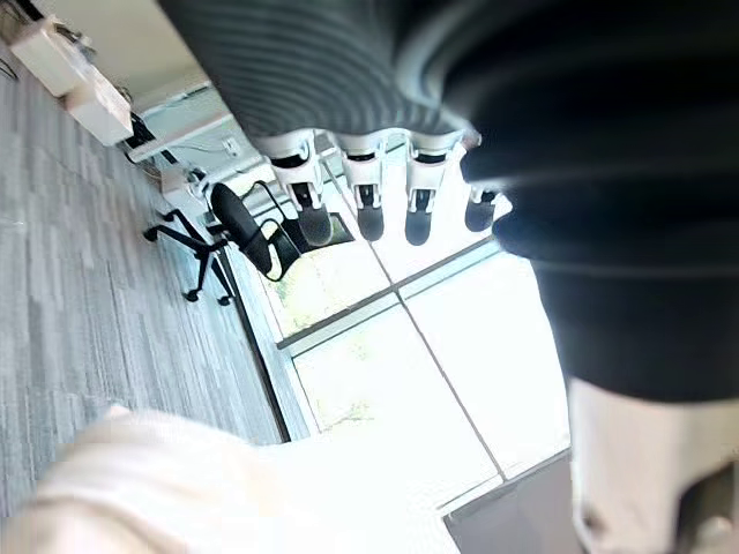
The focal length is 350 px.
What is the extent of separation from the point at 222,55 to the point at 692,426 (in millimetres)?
118

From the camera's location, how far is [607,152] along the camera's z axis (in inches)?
2.01

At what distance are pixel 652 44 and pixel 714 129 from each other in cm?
1.4

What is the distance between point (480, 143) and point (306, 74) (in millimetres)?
39

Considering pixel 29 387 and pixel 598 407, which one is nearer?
pixel 598 407

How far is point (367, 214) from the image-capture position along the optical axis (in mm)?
175

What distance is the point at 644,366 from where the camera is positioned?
0.06m

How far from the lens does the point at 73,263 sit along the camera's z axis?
1.40 m

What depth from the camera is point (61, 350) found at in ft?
3.74

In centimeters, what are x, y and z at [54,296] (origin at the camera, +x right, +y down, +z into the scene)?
(-114.2, 2.9, 122.9)

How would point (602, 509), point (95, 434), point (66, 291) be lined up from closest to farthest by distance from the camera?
1. point (602, 509)
2. point (95, 434)
3. point (66, 291)

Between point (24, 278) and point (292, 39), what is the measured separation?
1.59 metres

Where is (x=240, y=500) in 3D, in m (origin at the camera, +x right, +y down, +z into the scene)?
(-0.066, 0.102, 0.168)

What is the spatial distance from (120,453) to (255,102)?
0.513 feet

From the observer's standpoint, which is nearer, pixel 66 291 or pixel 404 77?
pixel 404 77

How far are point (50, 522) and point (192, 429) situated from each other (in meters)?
0.07

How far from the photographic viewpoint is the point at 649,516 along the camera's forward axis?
76 millimetres

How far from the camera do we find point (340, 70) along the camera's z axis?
0.229ft

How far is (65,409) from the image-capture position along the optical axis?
103.9 centimetres

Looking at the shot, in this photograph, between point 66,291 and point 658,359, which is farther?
point 66,291

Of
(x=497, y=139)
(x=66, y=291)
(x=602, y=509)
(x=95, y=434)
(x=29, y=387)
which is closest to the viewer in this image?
(x=497, y=139)

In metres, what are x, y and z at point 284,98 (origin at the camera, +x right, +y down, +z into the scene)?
(-0.021, -0.042, 0.079)

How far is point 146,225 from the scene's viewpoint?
2090 mm
